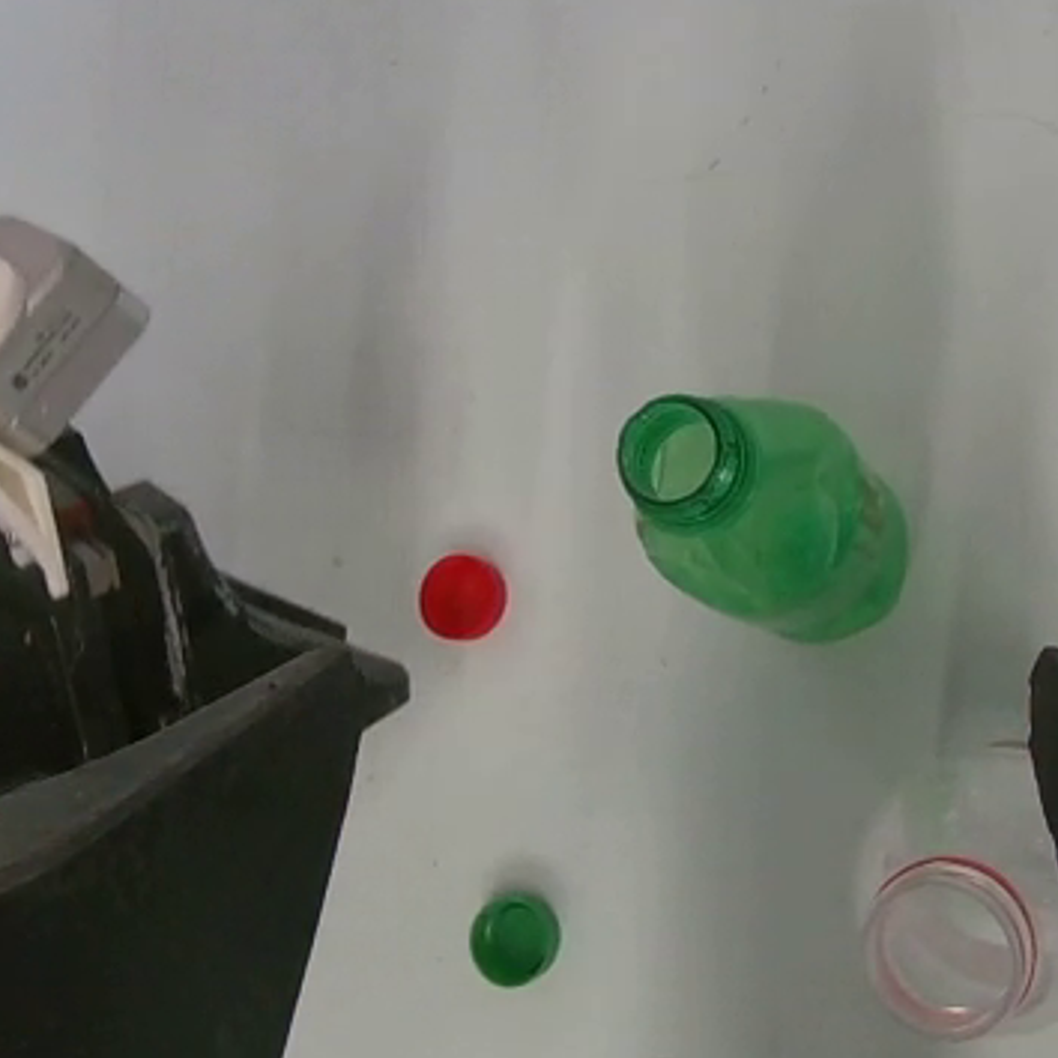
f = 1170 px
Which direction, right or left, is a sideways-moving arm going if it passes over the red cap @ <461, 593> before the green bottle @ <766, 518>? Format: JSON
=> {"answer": "right"}
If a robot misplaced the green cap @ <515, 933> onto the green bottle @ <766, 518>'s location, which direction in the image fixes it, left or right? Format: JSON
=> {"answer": "left"}
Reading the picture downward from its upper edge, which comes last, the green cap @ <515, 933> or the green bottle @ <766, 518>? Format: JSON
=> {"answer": "the green cap"}
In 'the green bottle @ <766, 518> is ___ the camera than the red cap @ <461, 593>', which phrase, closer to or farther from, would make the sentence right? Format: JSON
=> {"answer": "closer to"}
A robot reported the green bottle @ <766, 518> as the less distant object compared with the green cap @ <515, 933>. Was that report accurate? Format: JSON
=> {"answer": "yes"}
